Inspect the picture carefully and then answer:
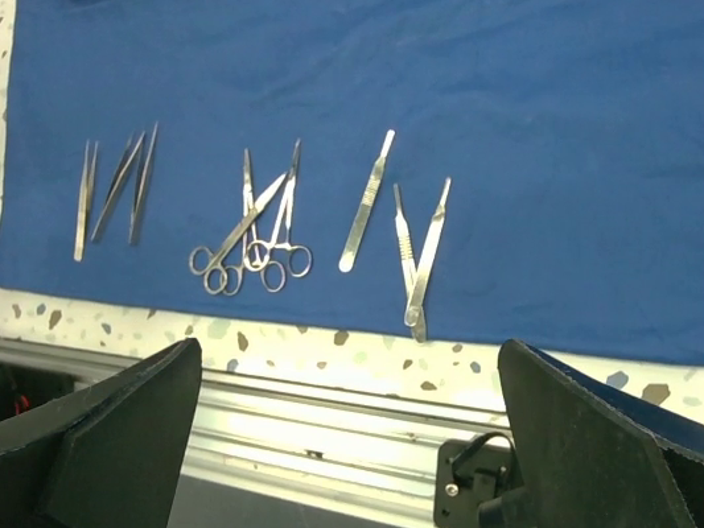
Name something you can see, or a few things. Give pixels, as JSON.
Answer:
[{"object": "ring-handled clamps", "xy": [252, 229]}]

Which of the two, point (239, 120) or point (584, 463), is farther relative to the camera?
point (239, 120)

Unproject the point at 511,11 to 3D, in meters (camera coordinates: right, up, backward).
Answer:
(0.127, 0.201, -0.419)

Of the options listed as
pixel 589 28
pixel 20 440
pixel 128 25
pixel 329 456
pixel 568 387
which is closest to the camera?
pixel 20 440

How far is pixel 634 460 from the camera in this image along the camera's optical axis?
0.249 feet

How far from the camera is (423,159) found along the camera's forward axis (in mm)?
436

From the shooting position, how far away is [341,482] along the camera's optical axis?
17.53 inches

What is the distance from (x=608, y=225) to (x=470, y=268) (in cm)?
10.4

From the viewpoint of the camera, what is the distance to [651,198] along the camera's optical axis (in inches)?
14.56

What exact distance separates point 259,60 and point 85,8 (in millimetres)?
255

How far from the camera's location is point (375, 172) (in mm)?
450

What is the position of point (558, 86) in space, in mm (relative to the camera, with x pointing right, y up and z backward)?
(157, 135, -401)

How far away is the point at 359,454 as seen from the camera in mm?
441

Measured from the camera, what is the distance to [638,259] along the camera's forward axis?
369 millimetres

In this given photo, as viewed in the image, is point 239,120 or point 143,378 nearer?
point 143,378

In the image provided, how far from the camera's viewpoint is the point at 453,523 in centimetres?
39.6

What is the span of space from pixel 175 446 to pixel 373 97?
388 mm

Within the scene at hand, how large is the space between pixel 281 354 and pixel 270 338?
1.9 centimetres
